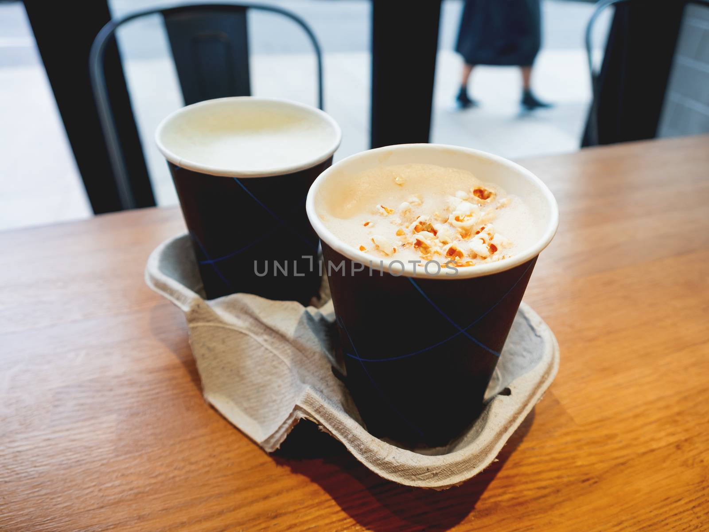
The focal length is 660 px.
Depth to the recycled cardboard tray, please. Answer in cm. 28.3 centimeters
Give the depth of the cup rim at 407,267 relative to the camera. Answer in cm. 21.5 centimeters
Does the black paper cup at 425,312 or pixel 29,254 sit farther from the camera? pixel 29,254
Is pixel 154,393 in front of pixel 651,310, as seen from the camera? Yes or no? yes
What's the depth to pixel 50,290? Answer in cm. 36.5 centimeters
